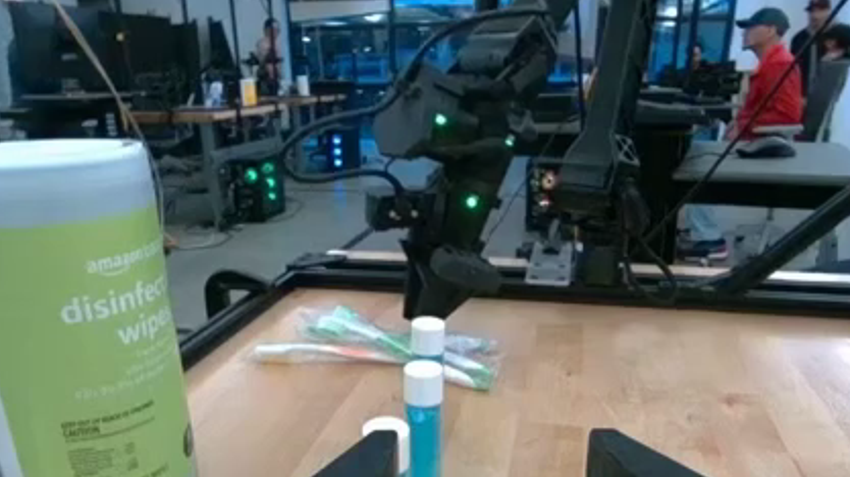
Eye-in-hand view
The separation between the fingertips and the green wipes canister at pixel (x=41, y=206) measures 29.2 centimetres.
